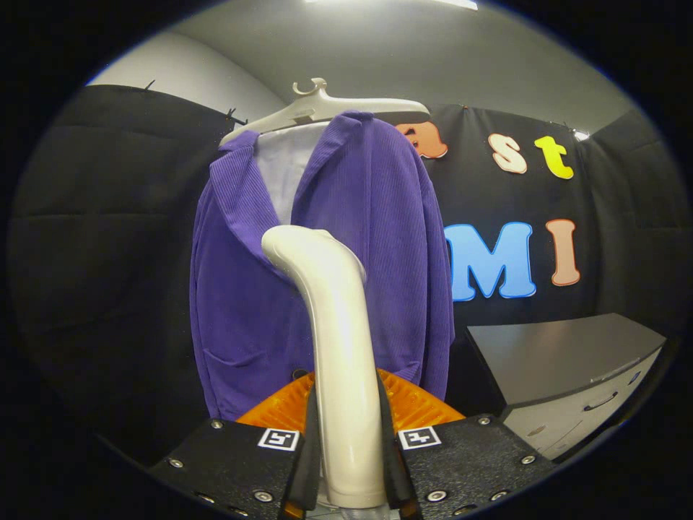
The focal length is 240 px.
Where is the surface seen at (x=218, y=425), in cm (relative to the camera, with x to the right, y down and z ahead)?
(-4.7, 6.8, 5.5)

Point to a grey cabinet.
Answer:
[564,361]

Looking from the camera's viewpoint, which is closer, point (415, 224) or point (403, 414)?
point (403, 414)

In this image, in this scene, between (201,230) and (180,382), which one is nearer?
(201,230)

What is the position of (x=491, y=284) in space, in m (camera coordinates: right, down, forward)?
(0.510, 0.092, 0.717)

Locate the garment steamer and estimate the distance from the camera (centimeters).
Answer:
(334, 340), 11.1 centimeters

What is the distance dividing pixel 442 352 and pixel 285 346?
18.5 centimetres

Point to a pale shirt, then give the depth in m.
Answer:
(284, 170), 0.306 m

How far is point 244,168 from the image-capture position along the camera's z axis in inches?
11.48

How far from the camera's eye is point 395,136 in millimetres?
267

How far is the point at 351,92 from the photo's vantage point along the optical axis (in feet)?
6.632

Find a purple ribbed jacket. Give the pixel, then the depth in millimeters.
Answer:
[370,245], 254 millimeters

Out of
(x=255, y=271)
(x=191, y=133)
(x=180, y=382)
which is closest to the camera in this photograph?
(x=255, y=271)

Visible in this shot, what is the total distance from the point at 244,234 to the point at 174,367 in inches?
31.69

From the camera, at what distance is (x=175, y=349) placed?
650mm

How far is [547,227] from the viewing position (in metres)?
0.654

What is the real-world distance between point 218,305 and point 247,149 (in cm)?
26.7

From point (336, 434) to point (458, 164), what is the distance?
0.982m

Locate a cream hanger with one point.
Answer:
(321, 107)

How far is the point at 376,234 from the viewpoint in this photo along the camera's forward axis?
253 mm

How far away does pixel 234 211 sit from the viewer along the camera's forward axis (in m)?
0.268

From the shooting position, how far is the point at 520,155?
699mm
